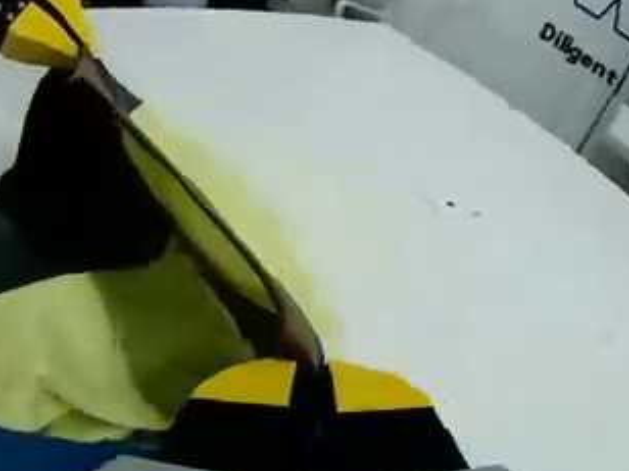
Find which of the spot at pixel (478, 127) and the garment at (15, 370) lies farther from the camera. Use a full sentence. Out of the spot at pixel (478, 127) and the garment at (15, 370), the one further from the camera is the spot at pixel (478, 127).
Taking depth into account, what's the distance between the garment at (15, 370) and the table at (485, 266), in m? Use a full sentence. Taking depth into account, the garment at (15, 370) and the table at (485, 266) are 0.348 m apart.
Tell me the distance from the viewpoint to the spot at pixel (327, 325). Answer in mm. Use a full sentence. In camera coordinates, the spot at pixel (327, 325) has a depth of 252 mm.
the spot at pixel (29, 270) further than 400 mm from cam No
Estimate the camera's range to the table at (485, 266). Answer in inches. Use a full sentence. The table at (485, 266) is at a depth of 14.1 in.
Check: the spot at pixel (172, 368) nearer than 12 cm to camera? No
